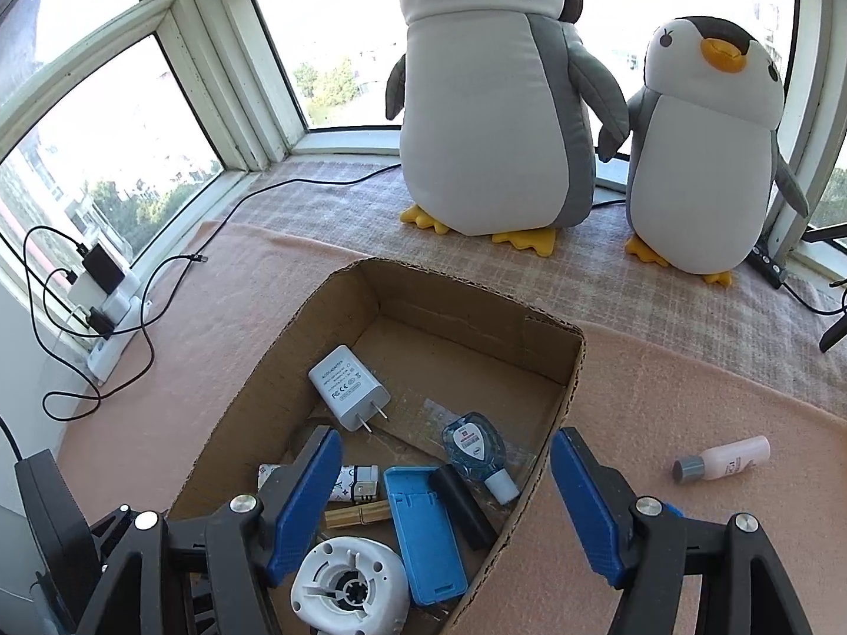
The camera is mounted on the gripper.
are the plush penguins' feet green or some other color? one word Yellow
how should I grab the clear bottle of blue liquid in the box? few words gently by the sides, don't squeeze
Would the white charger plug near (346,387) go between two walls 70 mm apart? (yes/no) yes
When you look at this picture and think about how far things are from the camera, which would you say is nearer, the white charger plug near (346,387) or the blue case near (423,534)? the blue case
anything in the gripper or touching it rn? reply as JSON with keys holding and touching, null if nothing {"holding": null, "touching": null}
